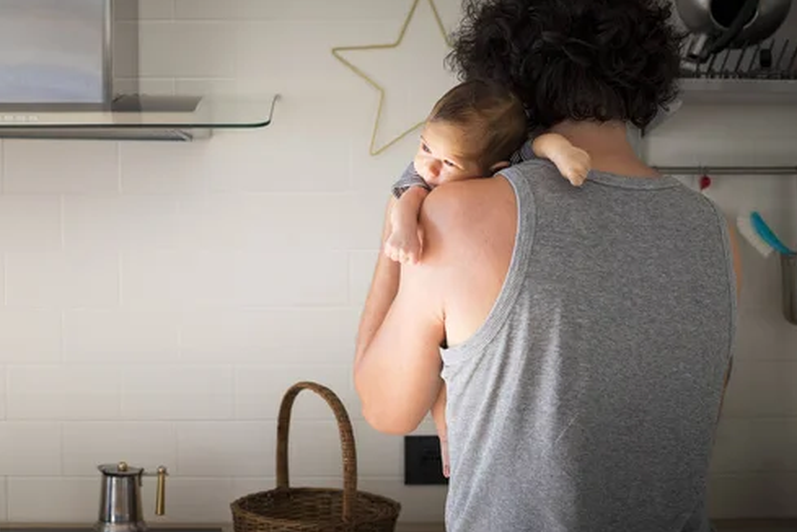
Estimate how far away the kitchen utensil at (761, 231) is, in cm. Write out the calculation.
Endpoints: (749, 211), (787, 255)
Physical size ~ 12.0 cm
Apparent size = sqrt((787 - 749)**2 + (255 - 211)**2) = 58 px
Focal length ~ 1230 px
Distance from the camera = focal length * physical size / apparent size = 1230 * 12.0 / 58 = 254.5 cm
